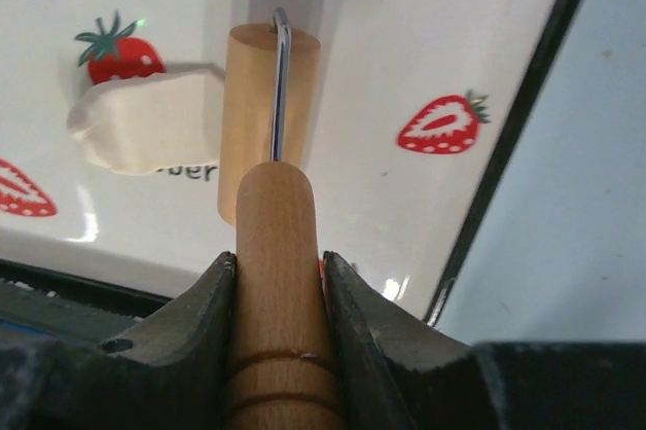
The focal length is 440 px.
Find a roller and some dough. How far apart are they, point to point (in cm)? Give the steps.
Roller: pixel (283, 416), depth ≈ 9.2 cm
Dough: pixel (144, 120), depth ≈ 24.4 cm
Gap across the image ≈ 12.0 cm
Depth gap = 24.4 − 9.2 = 15.2 cm
Total distance = √(gap across the image² + depth gap²) = √(12.0² + 15.2²) = 19.4 cm
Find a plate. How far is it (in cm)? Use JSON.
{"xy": [431, 30], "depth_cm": 19.4}
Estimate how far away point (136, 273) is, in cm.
32.5
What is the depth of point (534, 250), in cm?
24.6
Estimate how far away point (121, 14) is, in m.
0.22
